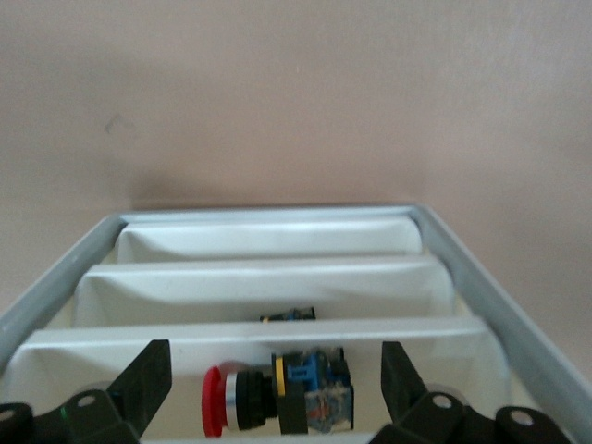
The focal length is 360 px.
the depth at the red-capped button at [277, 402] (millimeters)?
180
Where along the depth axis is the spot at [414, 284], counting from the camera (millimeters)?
254
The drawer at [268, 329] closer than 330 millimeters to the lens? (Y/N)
Y
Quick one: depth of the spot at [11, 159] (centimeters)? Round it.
30
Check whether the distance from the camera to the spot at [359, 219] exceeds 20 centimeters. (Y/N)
Y
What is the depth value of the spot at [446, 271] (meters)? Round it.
0.24
